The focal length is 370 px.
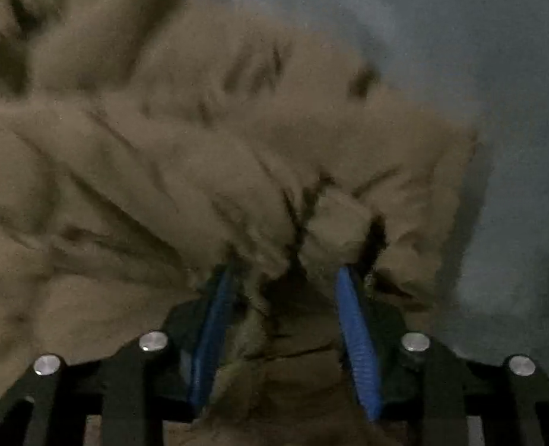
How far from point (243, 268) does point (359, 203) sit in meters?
0.05

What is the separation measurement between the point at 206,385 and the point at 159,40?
183 mm

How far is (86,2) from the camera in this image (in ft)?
0.66

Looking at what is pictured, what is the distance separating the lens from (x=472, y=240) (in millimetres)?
158

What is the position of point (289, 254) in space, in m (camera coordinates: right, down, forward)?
(0.005, 0.011, 0.130)

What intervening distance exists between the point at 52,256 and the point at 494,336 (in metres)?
0.20

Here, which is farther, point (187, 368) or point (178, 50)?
point (178, 50)

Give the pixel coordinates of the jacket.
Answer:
[75,156]

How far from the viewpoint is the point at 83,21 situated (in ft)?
0.58

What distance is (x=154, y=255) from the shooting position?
0.13 meters

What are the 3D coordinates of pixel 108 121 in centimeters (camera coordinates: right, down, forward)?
(-6.9, -4.0, 13.5)

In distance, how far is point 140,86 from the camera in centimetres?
17.4

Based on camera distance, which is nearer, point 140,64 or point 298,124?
point 298,124

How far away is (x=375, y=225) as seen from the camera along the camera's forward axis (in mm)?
119

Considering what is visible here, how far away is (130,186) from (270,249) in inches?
2.24

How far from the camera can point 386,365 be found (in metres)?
0.07

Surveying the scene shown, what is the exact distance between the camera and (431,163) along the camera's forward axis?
0.12 metres

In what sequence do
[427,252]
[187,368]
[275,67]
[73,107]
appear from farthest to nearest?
1. [275,67]
2. [73,107]
3. [427,252]
4. [187,368]
